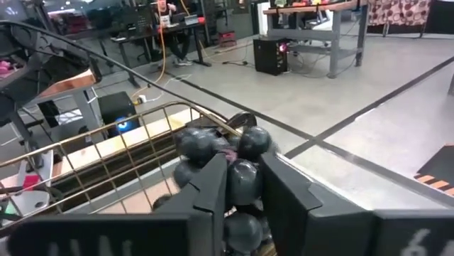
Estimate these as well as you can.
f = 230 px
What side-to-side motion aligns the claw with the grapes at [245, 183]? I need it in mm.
Left: 3 mm.
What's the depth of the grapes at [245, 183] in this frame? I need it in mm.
~92 mm.
